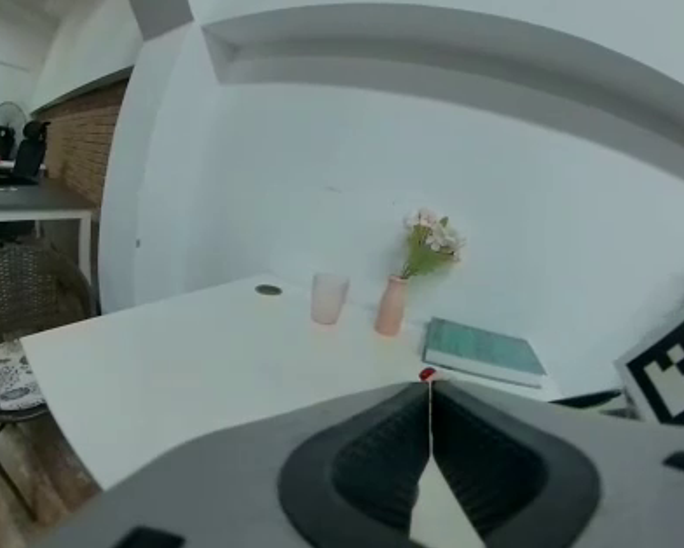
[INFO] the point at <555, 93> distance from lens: 40.8 cm
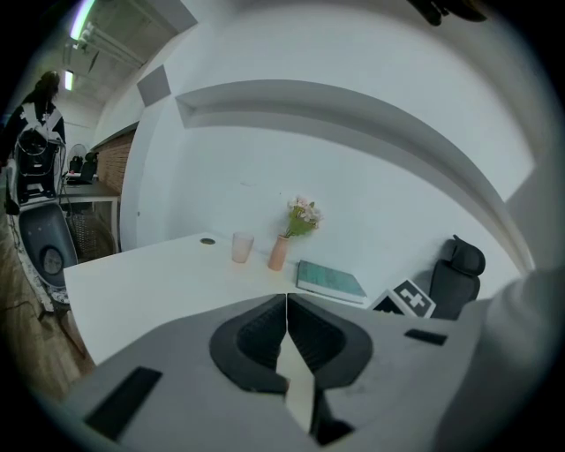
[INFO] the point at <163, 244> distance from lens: 39.3 cm
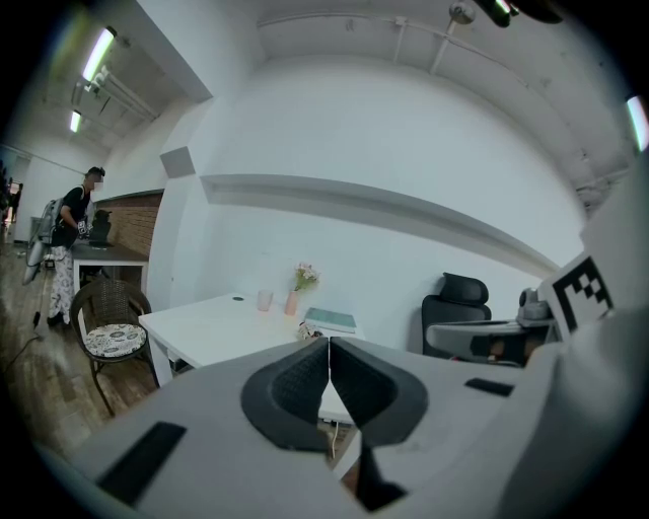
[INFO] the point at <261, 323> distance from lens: 59.7 cm
